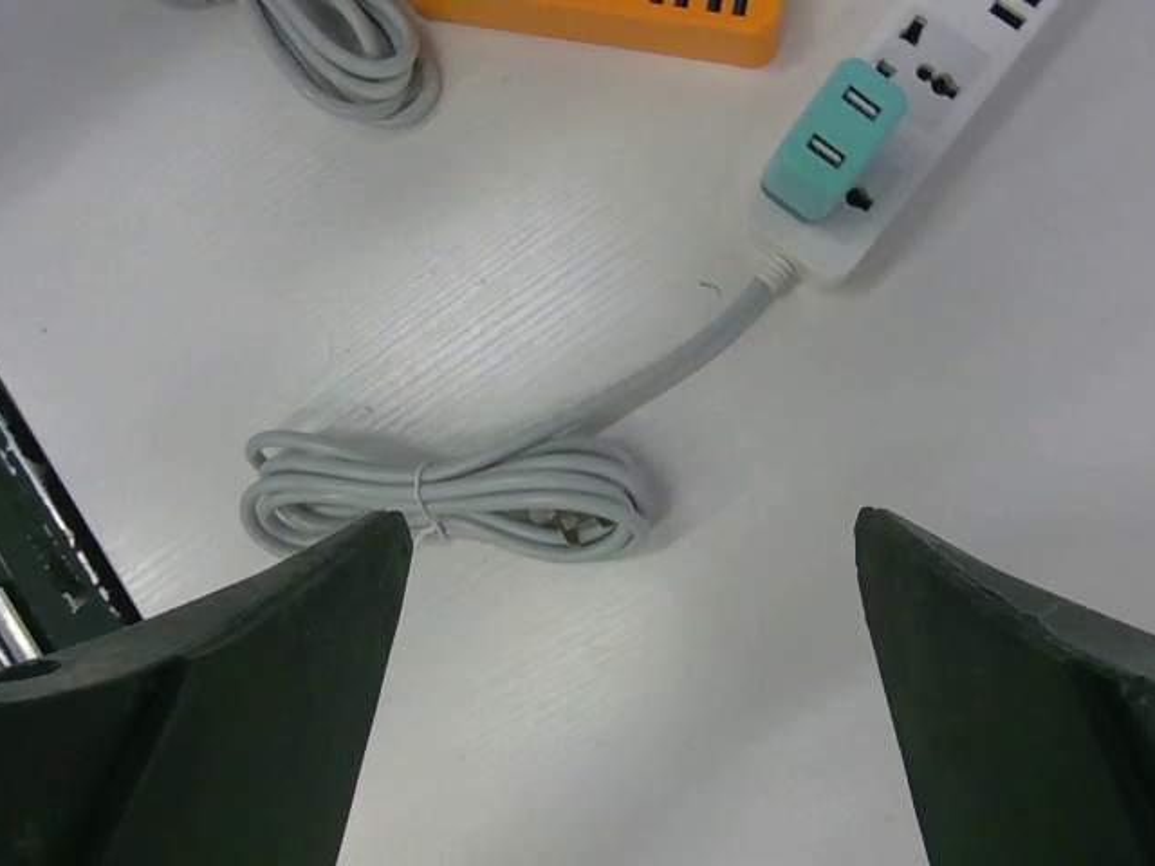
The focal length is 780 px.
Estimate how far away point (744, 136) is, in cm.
31.8
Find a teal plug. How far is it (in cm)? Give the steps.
Position in the image: (854, 116)
Opposite edges: (795, 216), (892, 83)
Span in pixels = sqrt((892 - 795)^2 + (216 - 83)^2) = 165 px
Real span: about 5.0 cm
Distance = focal length * real span / span in pixels = 780 * 5.0 / 165 = 23.6 cm
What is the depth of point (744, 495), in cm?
32.5
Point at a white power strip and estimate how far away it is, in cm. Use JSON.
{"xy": [944, 46], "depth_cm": 27.8}
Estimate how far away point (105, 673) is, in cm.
7.4
